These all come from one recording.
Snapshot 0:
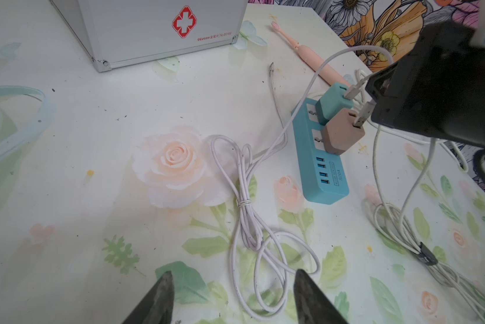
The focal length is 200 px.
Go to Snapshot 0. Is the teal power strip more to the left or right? right
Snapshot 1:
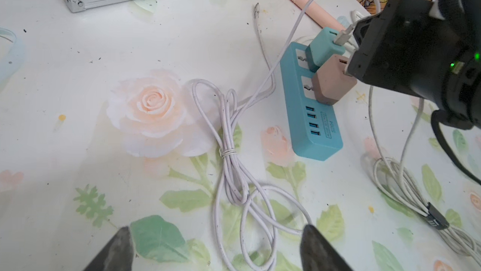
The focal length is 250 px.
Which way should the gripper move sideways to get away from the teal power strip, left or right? left
